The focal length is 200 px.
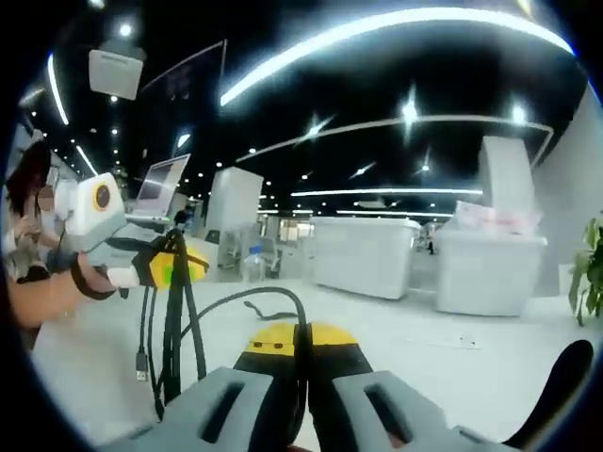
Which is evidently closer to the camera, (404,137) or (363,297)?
(363,297)

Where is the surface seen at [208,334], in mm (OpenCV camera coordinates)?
(-169, 180, 265)

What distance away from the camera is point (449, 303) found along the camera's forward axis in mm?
448

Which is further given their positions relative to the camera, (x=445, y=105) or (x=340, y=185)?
(x=340, y=185)

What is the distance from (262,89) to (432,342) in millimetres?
3241

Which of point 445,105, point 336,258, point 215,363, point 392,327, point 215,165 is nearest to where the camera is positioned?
point 215,363

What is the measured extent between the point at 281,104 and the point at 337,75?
109.2 centimetres

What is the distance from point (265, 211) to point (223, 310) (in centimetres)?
529.9

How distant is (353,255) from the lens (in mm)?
695

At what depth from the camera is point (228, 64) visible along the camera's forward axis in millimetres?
1699

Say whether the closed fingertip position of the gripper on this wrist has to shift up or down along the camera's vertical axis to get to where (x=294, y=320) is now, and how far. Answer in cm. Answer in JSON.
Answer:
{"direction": "down", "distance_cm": 14.9}

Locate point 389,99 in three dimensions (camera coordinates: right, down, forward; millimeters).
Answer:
(1092, -1757, 2186)

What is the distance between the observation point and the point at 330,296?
0.653 m

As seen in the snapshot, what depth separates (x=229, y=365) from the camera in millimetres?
197

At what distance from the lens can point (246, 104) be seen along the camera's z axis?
2734 mm

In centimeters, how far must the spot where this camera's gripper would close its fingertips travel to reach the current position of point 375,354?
23.2

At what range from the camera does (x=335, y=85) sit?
2.178m

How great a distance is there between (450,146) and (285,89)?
2941 millimetres

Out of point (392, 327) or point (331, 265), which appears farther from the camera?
point (331, 265)

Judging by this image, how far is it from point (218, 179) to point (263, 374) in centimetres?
555.5

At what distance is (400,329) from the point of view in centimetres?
37.5

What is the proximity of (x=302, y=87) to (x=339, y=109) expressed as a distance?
67.4 cm

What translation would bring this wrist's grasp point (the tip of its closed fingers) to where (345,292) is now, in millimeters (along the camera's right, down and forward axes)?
(122, 195, 596)

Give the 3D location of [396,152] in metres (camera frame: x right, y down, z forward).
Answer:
(1.682, -1.463, 3.465)

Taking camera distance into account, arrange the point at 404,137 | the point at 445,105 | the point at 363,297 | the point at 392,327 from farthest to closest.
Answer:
the point at 404,137 → the point at 445,105 → the point at 363,297 → the point at 392,327

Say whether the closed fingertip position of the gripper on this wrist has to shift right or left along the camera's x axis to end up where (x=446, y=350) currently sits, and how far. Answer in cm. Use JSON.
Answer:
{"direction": "right", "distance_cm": 23.7}

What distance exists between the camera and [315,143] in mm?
3852
